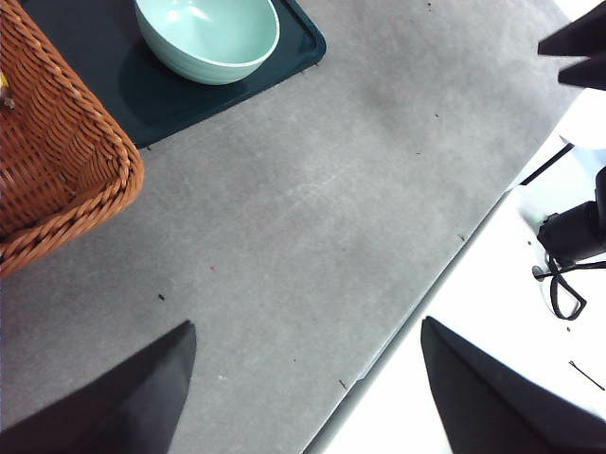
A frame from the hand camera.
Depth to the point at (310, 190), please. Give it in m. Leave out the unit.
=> 0.405
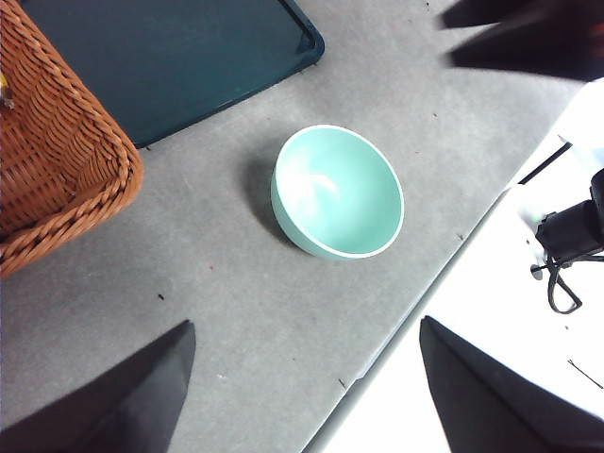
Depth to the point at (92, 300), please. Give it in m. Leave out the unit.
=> 0.292
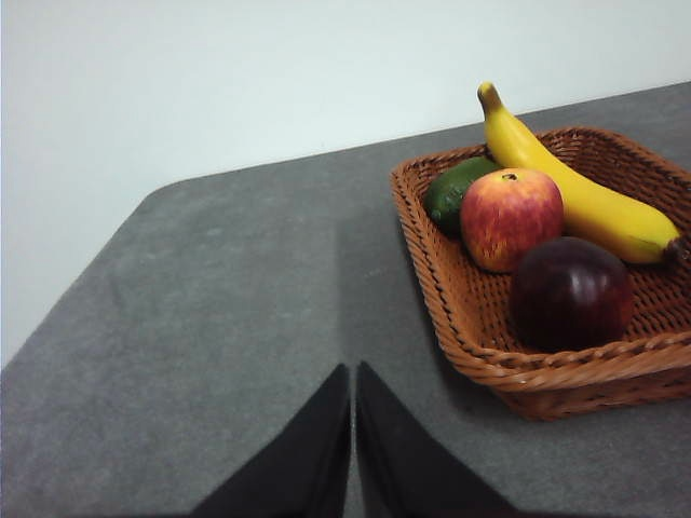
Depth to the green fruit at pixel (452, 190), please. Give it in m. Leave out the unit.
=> 0.389
